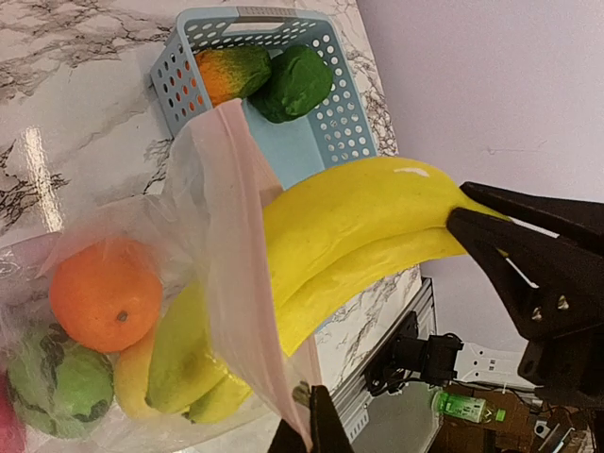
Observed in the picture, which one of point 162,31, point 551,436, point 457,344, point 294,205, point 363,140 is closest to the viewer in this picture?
point 294,205

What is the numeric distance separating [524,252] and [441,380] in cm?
44.5

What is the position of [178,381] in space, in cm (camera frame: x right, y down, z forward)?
(-5.1, 5.9, 11.0)

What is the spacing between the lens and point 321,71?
0.320 meters

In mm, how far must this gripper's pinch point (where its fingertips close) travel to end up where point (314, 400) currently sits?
15

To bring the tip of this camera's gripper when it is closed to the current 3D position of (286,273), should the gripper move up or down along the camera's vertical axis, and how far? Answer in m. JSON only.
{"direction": "up", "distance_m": 0.039}

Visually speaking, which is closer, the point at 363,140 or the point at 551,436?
the point at 363,140

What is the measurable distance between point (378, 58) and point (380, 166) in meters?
0.567

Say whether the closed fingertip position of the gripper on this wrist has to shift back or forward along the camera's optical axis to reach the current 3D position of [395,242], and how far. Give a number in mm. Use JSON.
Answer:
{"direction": "forward", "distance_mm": 46}

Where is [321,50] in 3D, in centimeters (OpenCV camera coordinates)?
(1.6, -21.9, 34.1)

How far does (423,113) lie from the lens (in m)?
0.575

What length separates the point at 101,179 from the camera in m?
0.222

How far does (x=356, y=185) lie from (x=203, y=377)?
0.095 metres

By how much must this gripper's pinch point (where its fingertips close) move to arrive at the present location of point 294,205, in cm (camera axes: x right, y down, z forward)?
(-0.6, -6.4, 2.8)

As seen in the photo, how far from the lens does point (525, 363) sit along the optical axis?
0.122m

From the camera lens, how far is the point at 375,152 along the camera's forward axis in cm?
37.3

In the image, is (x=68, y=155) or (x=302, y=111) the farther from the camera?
(x=302, y=111)

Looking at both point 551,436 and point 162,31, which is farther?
point 551,436

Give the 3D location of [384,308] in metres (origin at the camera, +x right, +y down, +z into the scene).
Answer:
(0.137, 0.135, 0.548)

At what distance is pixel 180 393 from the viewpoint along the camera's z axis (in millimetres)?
111

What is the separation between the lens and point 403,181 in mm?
126

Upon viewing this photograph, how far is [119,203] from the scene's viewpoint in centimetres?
23.2

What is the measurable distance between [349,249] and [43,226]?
0.743ft

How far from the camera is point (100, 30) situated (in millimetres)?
206

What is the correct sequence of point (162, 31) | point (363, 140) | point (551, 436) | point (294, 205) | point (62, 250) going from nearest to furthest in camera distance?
point (294, 205)
point (62, 250)
point (162, 31)
point (363, 140)
point (551, 436)

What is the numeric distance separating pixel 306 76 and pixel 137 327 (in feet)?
0.918

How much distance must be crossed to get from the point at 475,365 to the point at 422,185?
16.78 inches
